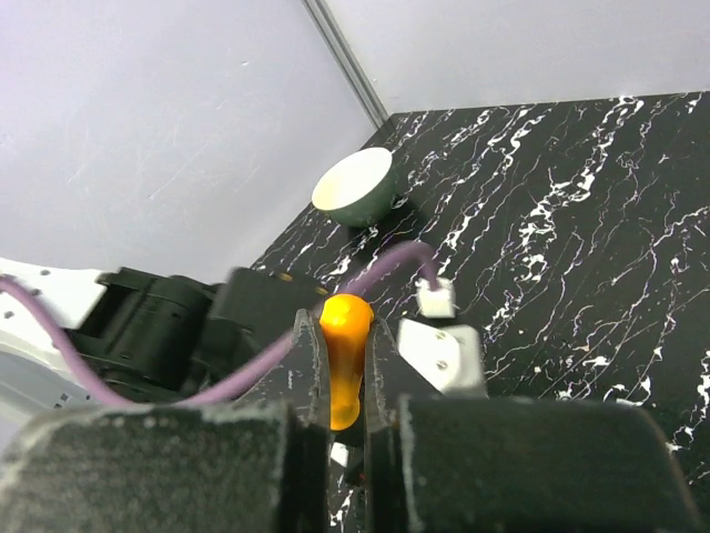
Question: Give the depth of the point at column 307, row 22 relative to the camera. Give it in inches. Roughly is fine.
Answer: 34

Question: Give the depth of the point at column 92, row 249 relative to the camera. Give it in inches. Roughly is fine.
Answer: 29

Question: Give the depth of the point at column 211, row 287 relative to the camera. Give it in inches. Roughly is fine.
Answer: 12

Question: Give the depth of the point at column 389, row 213 relative to the camera. Give it in inches. Roughly is fine.
Answer: 29

Question: Give the depth of the point at column 60, row 120 relative to the camera. Give it in inches. Roughly is fine.
Answer: 26

Question: Give the depth of the point at column 373, row 87 relative to the camera. Give it in inches. Roughly is fine.
Answer: 38

Question: In this image, is the point at column 645, row 398 over 34 inches away from the camera?
Answer: no

